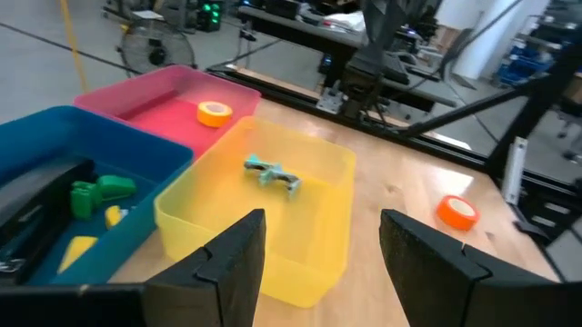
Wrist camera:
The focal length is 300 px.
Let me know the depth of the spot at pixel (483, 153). The spot at pixel (483, 153) sits 741 mm from the camera.
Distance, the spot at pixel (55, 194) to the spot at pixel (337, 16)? Measured point to point, the spot at pixel (55, 194) and the spot at pixel (337, 16) are 1141 mm apart.
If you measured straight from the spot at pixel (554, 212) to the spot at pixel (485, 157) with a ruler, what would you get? A straight line from the spot at pixel (554, 212) to the spot at pixel (485, 157) would be 196 mm long.
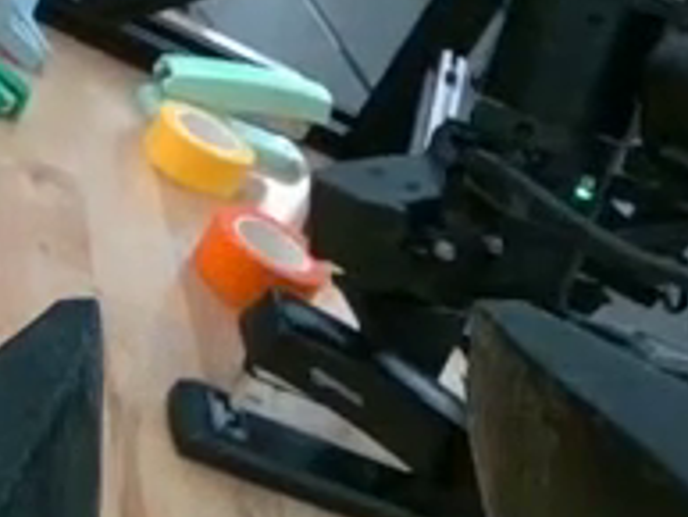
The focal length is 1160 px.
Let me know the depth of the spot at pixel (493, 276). The spot at pixel (493, 276) sits 424 mm from the camera.
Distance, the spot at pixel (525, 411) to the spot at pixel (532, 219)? Measured point to point, the spot at pixel (525, 411) and the spot at pixel (532, 219) are 323 mm apart.
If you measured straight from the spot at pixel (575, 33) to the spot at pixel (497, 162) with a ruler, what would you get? A straight line from the spot at pixel (575, 33) to the spot at pixel (497, 162) would be 52 mm long.
